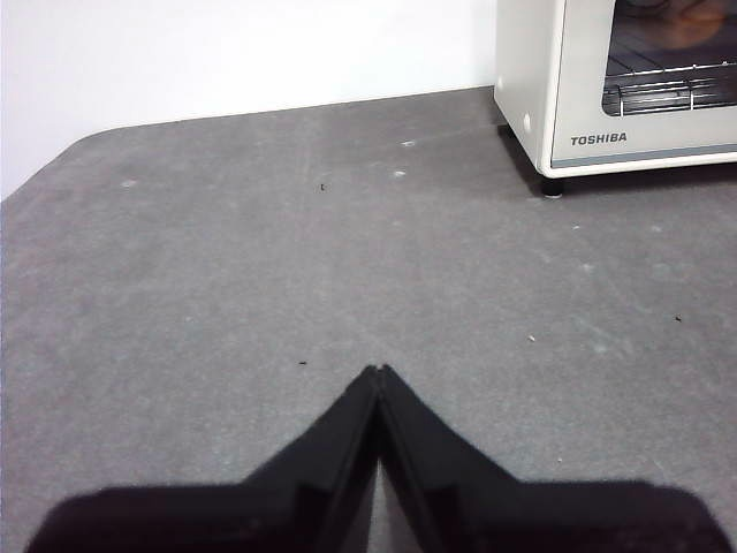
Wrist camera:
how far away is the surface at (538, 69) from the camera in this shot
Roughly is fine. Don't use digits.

Forty centimetres.

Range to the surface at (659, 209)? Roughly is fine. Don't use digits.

Forty-one centimetres.

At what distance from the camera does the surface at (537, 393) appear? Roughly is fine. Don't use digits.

Twenty-seven centimetres.

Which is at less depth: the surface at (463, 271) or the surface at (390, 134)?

The surface at (463, 271).

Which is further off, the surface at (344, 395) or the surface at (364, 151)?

The surface at (364, 151).

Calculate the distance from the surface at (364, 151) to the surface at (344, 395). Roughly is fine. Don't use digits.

Forty-nine centimetres.

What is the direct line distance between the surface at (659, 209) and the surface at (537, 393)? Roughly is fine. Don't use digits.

Twenty-two centimetres.

